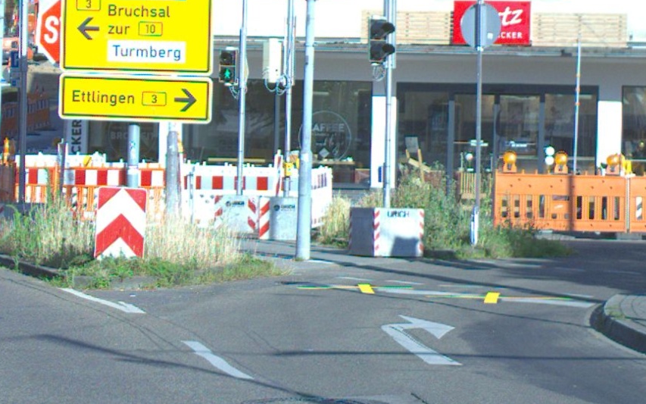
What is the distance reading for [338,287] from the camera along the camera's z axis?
26.8m

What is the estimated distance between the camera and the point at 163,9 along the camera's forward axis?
29036 mm

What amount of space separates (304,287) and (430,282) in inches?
68.7

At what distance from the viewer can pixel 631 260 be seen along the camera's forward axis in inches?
1342

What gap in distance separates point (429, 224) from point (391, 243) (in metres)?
0.53

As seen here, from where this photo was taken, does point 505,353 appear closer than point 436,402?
No

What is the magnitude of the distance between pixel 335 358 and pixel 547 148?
113 feet

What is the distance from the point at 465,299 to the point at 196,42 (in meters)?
5.22

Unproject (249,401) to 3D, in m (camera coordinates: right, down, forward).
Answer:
(-0.43, 1.17, 15.37)

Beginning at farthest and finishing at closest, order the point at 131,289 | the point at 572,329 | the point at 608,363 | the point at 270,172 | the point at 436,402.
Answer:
1. the point at 270,172
2. the point at 131,289
3. the point at 572,329
4. the point at 608,363
5. the point at 436,402

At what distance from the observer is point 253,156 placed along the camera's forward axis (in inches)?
1968

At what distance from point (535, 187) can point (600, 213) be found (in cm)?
114

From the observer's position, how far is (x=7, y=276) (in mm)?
27680

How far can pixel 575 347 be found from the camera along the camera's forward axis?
2041 cm

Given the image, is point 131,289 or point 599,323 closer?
point 599,323

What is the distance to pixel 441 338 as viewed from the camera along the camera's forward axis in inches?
808

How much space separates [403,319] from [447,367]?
4.46 m

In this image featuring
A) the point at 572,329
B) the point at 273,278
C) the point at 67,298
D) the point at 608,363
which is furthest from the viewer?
the point at 273,278

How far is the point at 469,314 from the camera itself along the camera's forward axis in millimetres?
23389

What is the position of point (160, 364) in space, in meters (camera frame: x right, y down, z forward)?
(-1.12, 1.12, 17.93)

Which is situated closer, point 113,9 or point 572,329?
point 572,329

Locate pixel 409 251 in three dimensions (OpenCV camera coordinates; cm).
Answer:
(108, 61, 3276)

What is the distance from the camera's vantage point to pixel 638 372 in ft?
59.3
